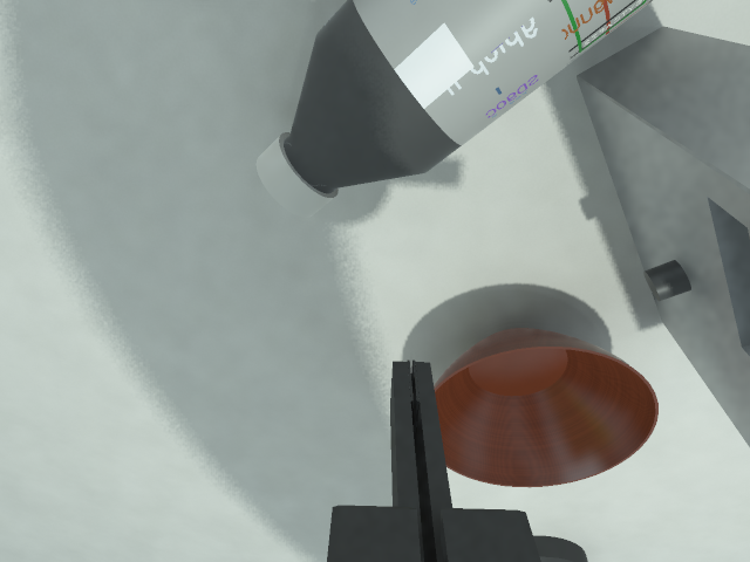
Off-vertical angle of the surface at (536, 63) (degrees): 53
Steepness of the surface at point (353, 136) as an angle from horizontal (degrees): 27
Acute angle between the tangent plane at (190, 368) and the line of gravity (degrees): 90
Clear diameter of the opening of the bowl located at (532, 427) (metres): 0.112
